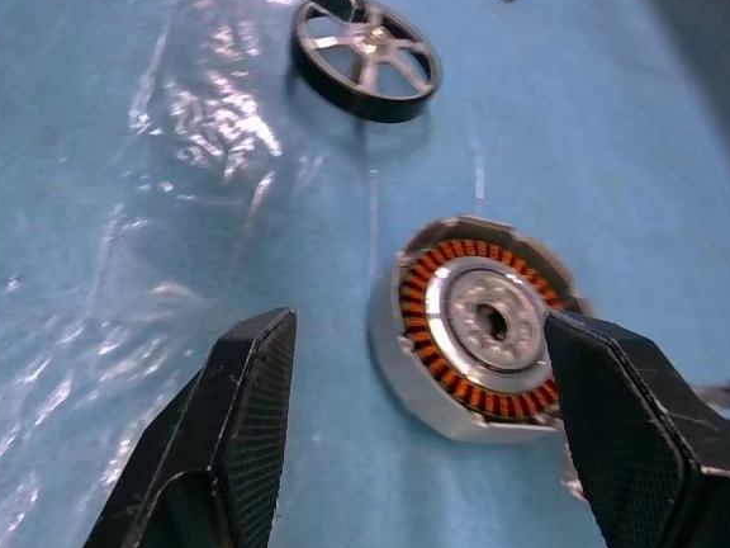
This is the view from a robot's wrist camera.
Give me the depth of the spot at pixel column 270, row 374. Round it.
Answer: Depth: 8 cm.
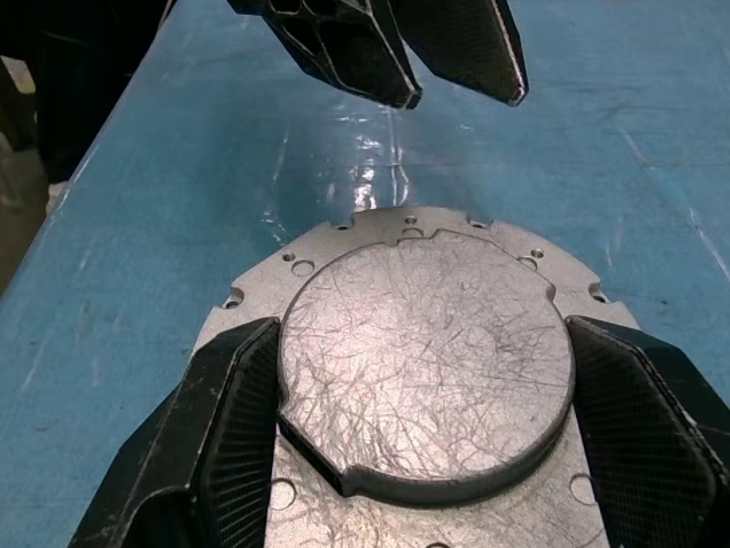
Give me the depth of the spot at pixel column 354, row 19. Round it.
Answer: Depth: 11 cm.
